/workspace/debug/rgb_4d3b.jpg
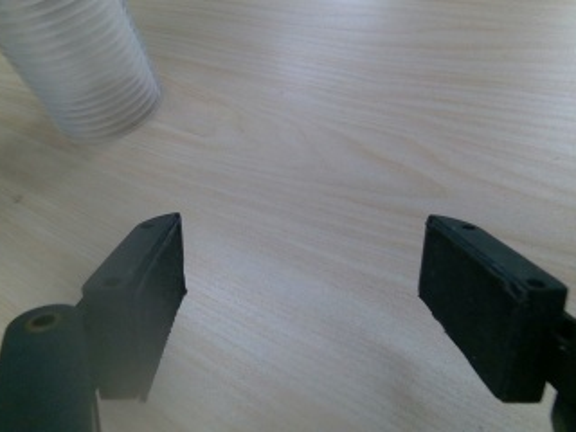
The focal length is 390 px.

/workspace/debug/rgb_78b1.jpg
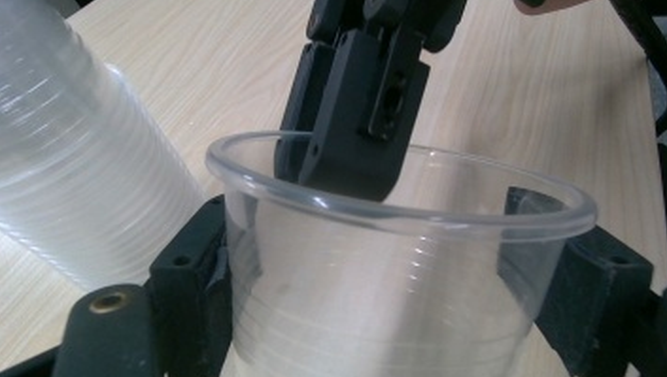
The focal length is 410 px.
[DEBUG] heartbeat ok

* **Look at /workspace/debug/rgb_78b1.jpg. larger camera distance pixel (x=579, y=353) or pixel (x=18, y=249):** pixel (x=18, y=249)
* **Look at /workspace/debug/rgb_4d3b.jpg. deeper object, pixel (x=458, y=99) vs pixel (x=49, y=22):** pixel (x=458, y=99)
